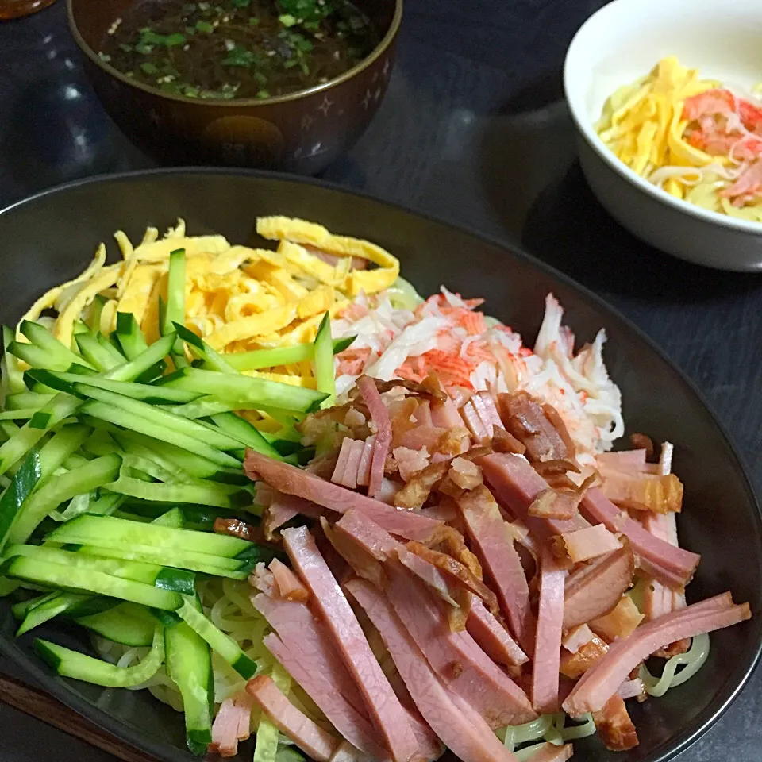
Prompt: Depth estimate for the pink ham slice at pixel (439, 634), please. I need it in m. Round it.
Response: 0.32

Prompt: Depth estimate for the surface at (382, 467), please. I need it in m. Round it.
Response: 0.33

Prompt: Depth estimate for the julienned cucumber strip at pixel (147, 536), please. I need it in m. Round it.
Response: 0.33

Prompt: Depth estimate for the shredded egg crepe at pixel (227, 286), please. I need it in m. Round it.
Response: 0.40

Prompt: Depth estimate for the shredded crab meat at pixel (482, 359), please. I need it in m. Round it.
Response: 0.40

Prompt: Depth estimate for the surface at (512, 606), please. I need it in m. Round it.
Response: 0.33

